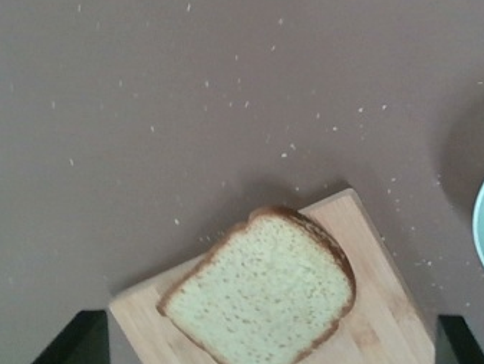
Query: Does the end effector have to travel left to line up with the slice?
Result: yes
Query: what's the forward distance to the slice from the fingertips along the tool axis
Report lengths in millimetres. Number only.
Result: 240
